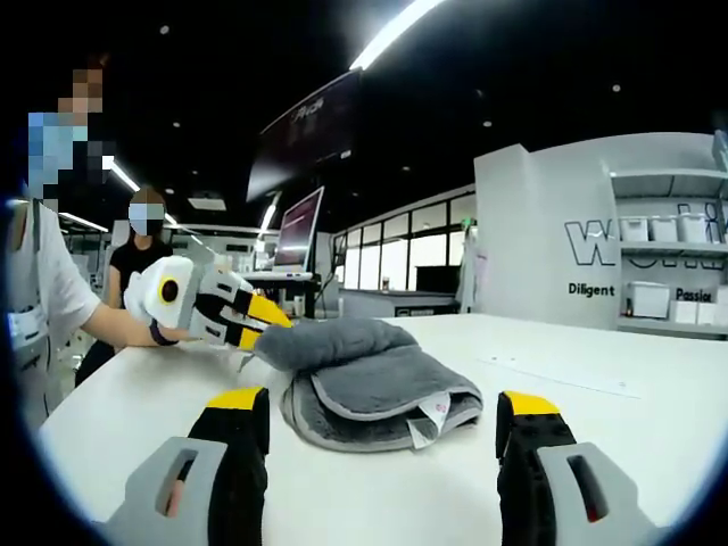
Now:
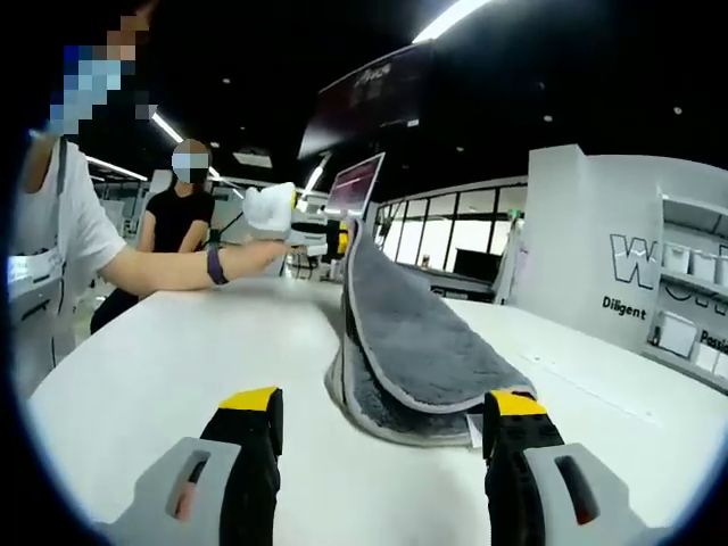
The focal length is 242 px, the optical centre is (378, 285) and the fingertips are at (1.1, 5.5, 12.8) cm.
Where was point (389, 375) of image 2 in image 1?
[330, 395]
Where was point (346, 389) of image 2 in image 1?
[295, 410]
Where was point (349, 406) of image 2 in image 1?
[298, 424]
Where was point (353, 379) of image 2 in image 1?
[300, 401]
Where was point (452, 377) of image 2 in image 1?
[391, 388]
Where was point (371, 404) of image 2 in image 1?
[316, 420]
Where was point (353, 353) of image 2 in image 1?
[301, 380]
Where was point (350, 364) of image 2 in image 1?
[298, 390]
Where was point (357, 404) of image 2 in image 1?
[305, 422]
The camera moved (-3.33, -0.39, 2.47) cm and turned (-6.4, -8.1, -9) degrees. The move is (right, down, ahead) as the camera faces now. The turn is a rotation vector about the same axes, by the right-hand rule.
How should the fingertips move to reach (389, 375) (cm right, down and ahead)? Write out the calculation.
Match in image 1: (330, 395)
Lens distortion: too large to triangulate
Estimated depth: about 17.3 cm
Right of the camera: about 0.8 cm
Down from the camera: about 6.8 cm
From the fingertips = (right, down, depth) - fingertips = (0.8, 6.8, 17.3) - (1.1, 5.5, 12.8) = (-0.3, 1.3, 4.5) cm
Would the fingertips close on that exact spot? no
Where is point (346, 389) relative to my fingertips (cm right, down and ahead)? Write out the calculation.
Match in image 1: (295, 410)
Lens distortion: too large to triangulate
Estimated depth: about 16.6 cm
Right of the camera: about -2.4 cm
Down from the camera: about 7.7 cm
From the fingertips = (right, down, depth) - fingertips = (-2.4, 7.7, 16.6) - (1.1, 5.5, 12.8) = (-3.5, 2.2, 3.8) cm
Would the fingertips close on that exact spot? no
